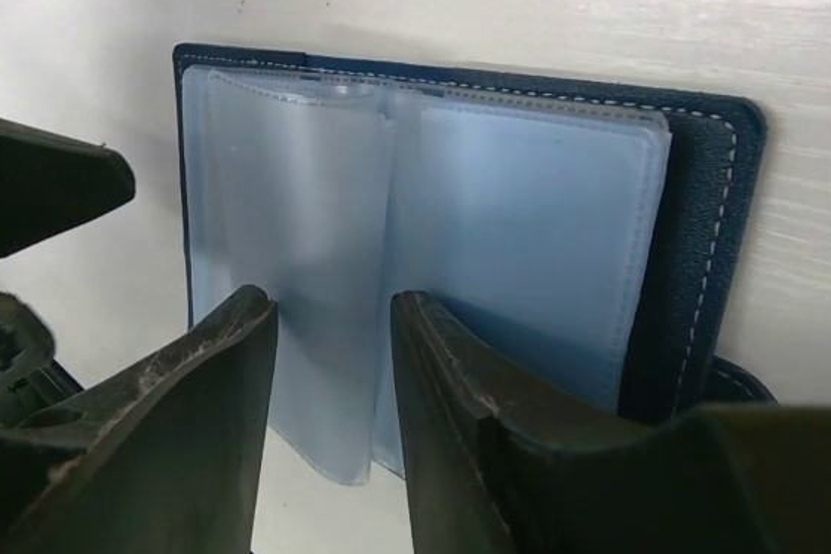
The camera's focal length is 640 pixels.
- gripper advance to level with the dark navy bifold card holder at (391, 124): 2.8 cm.
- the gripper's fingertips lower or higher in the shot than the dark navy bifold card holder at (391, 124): Lower.
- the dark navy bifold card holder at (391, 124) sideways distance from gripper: Right 1.3 cm.
